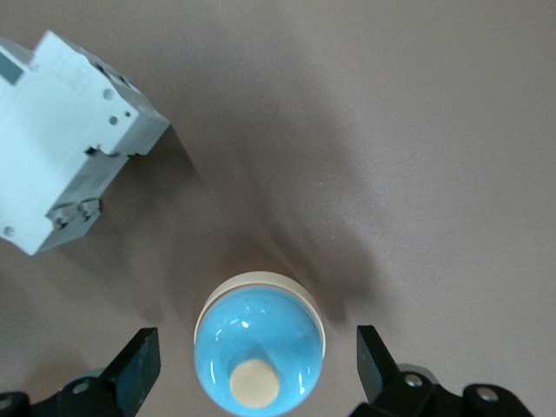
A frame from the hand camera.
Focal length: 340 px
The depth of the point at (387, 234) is 6 inches.
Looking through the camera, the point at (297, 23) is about 6 inches away.
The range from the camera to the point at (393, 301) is 7 inches.
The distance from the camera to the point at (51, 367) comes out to 7 inches.
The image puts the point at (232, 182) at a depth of 6 inches.
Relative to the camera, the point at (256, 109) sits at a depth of 6 inches.
